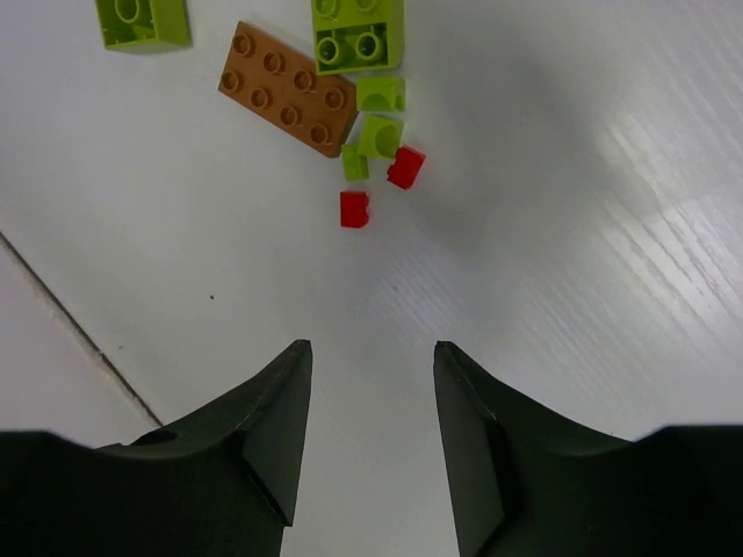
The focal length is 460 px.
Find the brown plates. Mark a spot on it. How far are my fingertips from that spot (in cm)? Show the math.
Where the fingertips would meet: pixel (371, 350), depth: about 14.9 cm
Brown plates: pixel (287, 88), depth: about 19.5 cm
Ahead = object depth - fingertip depth = 19.5 - 14.9 = 4.6 cm
Right of the fingertips: about -3.7 cm
Down from the fingertips: about -10.5 cm
Distance = sqrt(ahead^2 + right^2 + down^2) = sqrt(4.6^2 + (-3.7)^2 + (-10.5)^2) = 12.0 cm
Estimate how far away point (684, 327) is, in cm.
18.1
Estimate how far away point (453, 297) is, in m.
0.21
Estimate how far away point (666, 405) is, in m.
0.19
